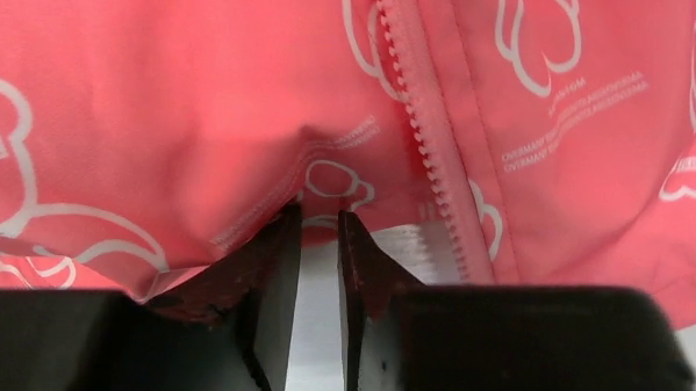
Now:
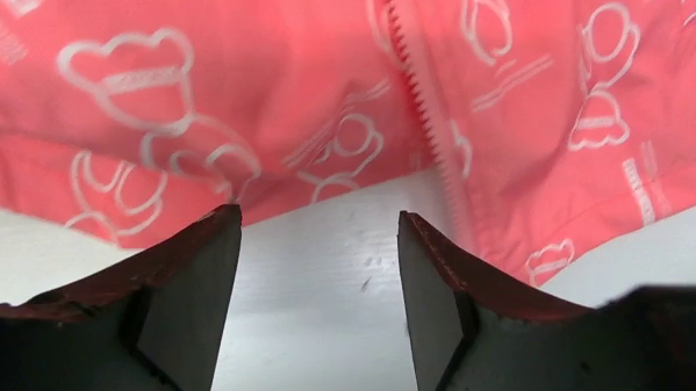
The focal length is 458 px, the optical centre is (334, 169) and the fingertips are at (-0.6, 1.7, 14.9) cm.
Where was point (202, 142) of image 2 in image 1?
[60, 243]
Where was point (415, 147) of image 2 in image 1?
[425, 197]
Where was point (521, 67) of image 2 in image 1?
[592, 93]
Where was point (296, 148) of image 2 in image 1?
[230, 223]
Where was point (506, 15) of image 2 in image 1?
[573, 11]
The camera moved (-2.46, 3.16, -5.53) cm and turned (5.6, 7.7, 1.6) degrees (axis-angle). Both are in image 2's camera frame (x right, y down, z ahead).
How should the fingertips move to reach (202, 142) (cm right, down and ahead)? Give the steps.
In image 1: (60, 243)
Lens distortion: small
Without the rotation = (60, 243) rotated by (-5.6, -7.7, -1.6) degrees = (-36, 309)
Shift in x = -36 - 202 = -238 px
Pixels from centre = -36 - 334 = -370 px
Depth = (focal length * move right - pixels from centre * move ahead) / shift = (458 * (-2.46) - (-370) * (-5.53)) / (-238) = (-1126.68 - 2046.1) / (-238) = -3172.78 / (-238) = 13.3 cm
Right of the camera = (x - centre x) * depth / focal length = (202 - 334) * 13.3 / 458 = -3.8 cm
Down from the camera = (y - centre y) * depth / focal length = (142 - 169) * 13.3 / 458 = -0.8 cm
From the fingertips = (right, down, depth) - fingertips = (-3.8, -0.8, 13.3) - (-0.6, 1.7, 14.9) = (-3.2, -2.5, -1.6) cm
Between the fingers? no
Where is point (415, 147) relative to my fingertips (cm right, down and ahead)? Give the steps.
In image 1: (425, 197)
Lens distortion: small
Without the rotation = (425, 197) rotated by (-5.6, -7.7, -1.6) degrees = (364, 240)
Shift in y = 240 - 147 = 93 px
Pixels from centre = 240 - 169 = 71 px
Depth = (focal length * move down - pixels from centre * move ahead) / shift = (458 * 3.16 - 71 * (-5.53)) / 93 = (1447.28 - (-392.63)) / 93 = 1839.91 / 93 = 19.8 cm
Right of the camera = (x - centre x) * depth / focal length = (415 - 334) * 19.8 / 458 = 3.5 cm
Down from the camera = (y - centre y) * depth / focal length = (147 - 169) * 19.8 / 458 = -1.0 cm
From the fingertips = (right, down, depth) - fingertips = (3.5, -1.0, 19.8) - (-0.6, 1.7, 14.9) = (4.1, -2.7, 4.9) cm
Between the fingers? no
